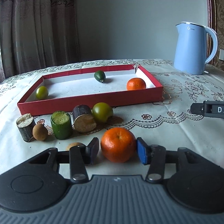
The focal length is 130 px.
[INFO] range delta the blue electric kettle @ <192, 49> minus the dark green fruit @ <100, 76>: 6.1 cm.
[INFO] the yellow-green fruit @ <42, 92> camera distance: 27.4 cm.
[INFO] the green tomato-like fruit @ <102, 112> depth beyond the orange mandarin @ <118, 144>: 6.6 cm.
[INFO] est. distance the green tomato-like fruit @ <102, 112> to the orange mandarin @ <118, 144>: 7.8 cm.
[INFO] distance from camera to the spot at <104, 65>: 52.7 cm.
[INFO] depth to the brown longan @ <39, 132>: 17.2 cm.
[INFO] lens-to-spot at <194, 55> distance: 41.3 cm.
